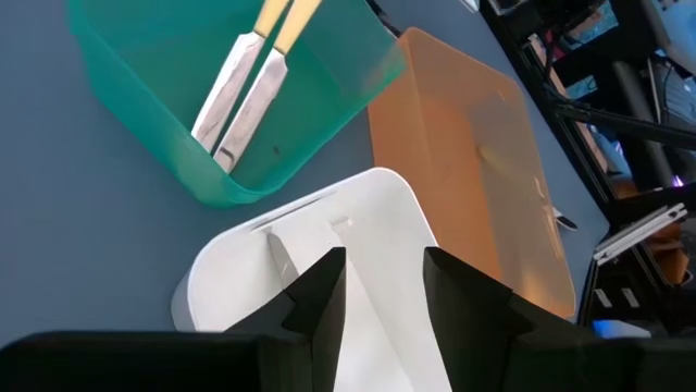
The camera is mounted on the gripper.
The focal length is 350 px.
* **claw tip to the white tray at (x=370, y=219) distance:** 12 centimeters
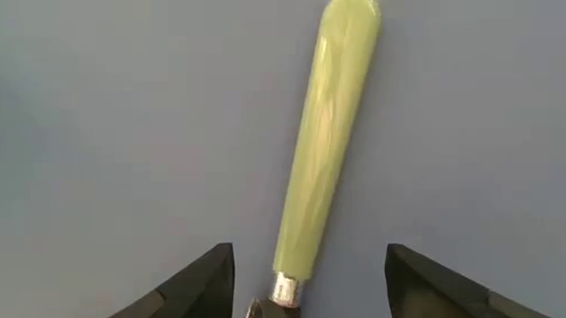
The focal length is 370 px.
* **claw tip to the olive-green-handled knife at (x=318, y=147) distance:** 4 centimeters
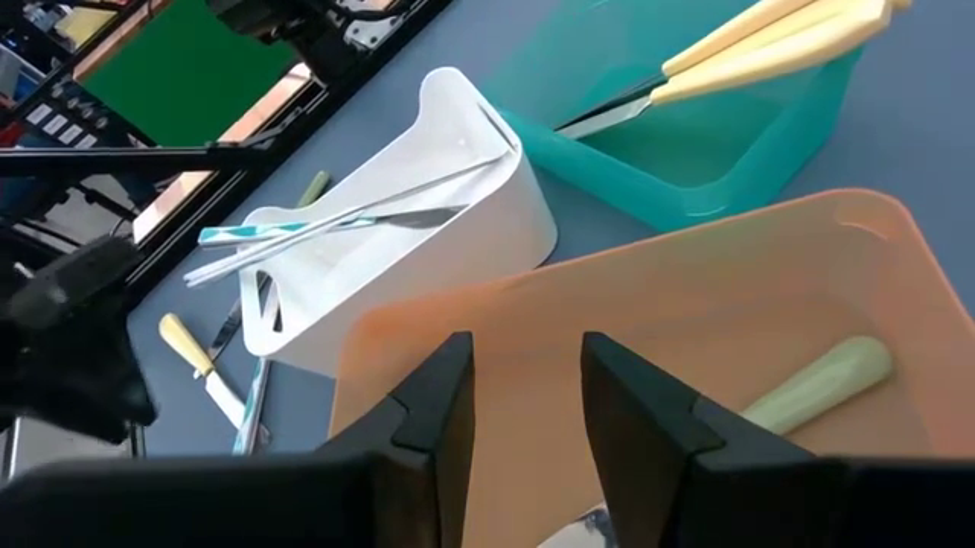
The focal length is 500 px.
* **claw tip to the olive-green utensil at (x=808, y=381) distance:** 17 centimeters
